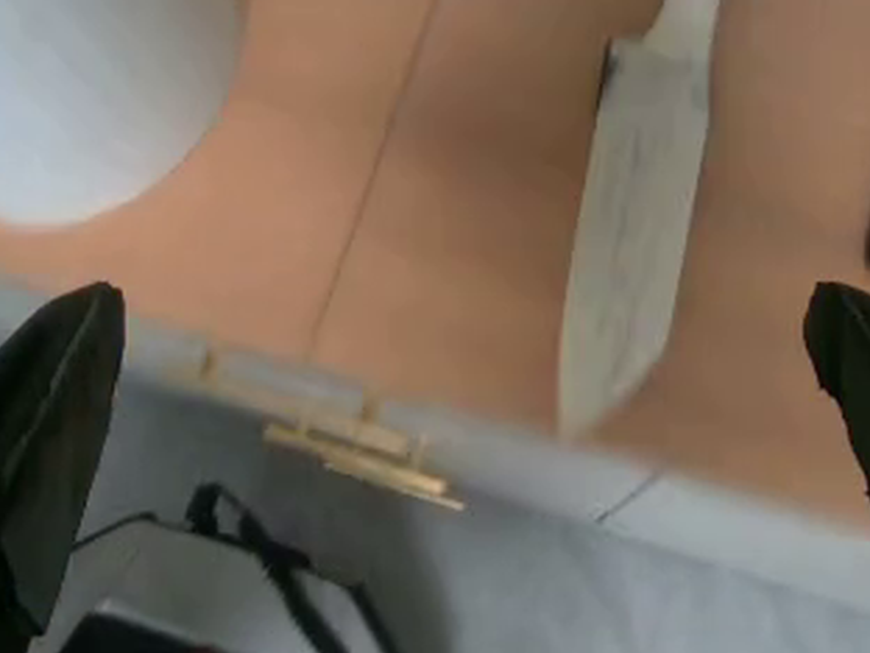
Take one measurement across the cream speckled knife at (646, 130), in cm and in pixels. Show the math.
Physical size ≈ 4.5 cm
Endpoints: (598, 121), (705, 141)
Size in pixels = √((705 - 598)² + (141 - 121)²) = 109 px
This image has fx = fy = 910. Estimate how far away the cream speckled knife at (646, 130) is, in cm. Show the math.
Distance from the camera = focal length × physical size / size in pixels = 910 × 4.5 / 109 = 37.6 cm
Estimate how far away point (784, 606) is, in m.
1.07
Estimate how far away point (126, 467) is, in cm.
125.6
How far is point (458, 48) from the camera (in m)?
0.42
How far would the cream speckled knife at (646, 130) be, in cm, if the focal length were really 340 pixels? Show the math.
Distance from the camera = focal length × physical size / size in pixels = 340 × 4.5 / 109 = 14.0 cm
